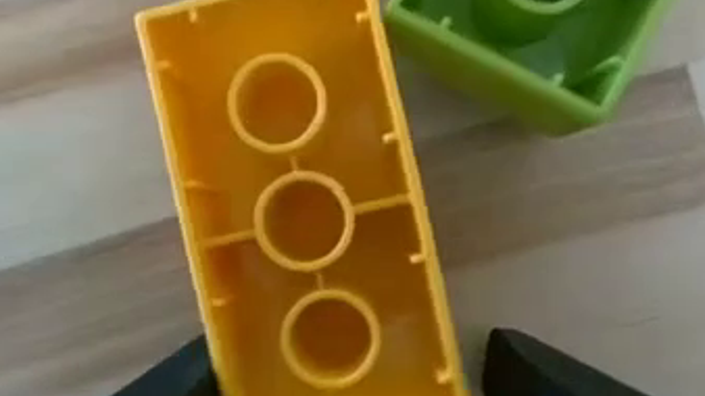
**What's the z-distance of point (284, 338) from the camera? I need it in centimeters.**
The camera is 8.6 centimeters from point (284, 338).

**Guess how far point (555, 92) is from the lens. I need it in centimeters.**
About 8.9 centimeters.

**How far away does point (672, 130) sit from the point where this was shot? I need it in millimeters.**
That's 112 millimeters.

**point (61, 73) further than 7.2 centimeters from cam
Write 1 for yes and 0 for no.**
1

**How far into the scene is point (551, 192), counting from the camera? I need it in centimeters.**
It's about 11.1 centimeters away.

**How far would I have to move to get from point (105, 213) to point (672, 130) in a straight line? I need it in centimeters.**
That's roughly 9.3 centimeters.

